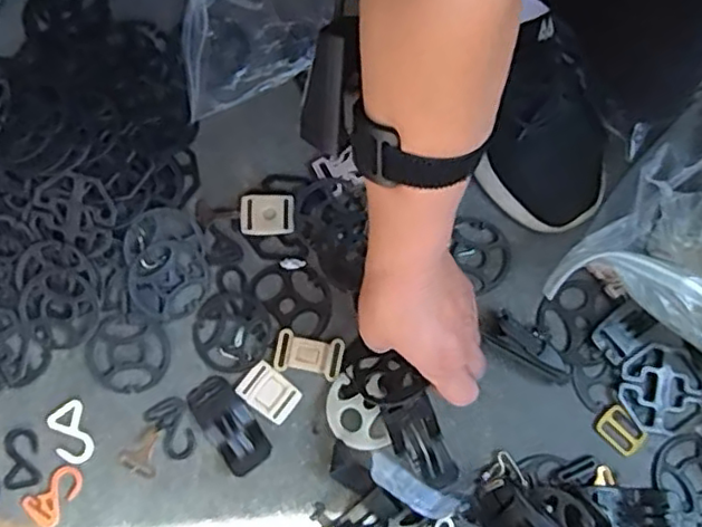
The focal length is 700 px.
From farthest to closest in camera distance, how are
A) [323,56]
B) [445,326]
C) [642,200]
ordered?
[642,200]
[445,326]
[323,56]

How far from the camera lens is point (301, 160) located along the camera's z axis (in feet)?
1.805

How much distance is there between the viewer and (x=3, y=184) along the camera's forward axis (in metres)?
0.527

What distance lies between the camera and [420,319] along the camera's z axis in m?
0.428

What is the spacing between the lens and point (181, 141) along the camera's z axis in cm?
55.2

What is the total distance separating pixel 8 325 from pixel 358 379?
0.869ft

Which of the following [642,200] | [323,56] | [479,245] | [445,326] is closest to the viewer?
[323,56]

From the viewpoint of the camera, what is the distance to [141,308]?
51.8 cm

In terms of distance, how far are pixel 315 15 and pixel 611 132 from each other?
0.248 m

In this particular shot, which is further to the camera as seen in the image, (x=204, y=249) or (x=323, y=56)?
(x=204, y=249)

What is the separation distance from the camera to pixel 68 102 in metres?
0.520

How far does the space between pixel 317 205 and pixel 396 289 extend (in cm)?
14.1

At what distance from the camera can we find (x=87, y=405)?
0.514 m

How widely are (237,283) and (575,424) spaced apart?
27.1cm

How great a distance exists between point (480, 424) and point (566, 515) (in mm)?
82

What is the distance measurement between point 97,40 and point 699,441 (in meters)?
0.557

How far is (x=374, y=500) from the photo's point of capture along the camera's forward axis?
0.493m

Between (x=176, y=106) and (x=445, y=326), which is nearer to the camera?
(x=445, y=326)

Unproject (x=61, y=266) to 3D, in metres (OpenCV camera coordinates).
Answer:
(-0.214, 0.002, 0.515)

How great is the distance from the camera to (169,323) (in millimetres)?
520

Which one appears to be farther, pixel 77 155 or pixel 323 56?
pixel 77 155

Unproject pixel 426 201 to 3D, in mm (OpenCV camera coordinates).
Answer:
(39, -32, 362)

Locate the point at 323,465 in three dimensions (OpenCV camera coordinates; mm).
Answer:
(-20, 145, 503)
